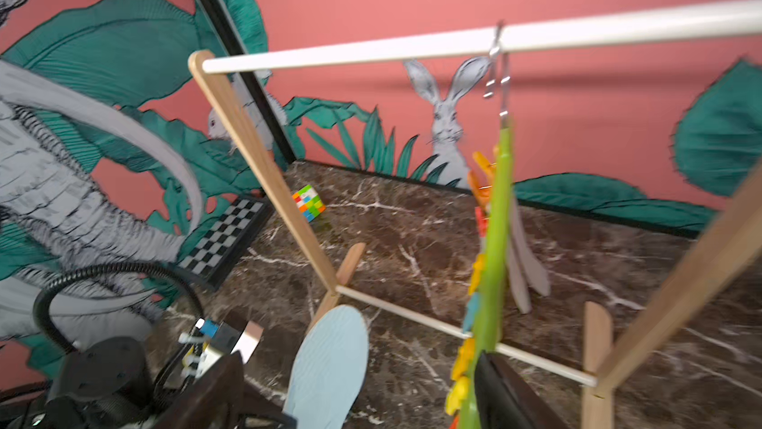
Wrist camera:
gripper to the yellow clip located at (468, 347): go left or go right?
Right.
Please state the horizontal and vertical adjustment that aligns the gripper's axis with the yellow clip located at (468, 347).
0.061m to the right / 0.055m down.
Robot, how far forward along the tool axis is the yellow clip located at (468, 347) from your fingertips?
Roughly 0.051m.
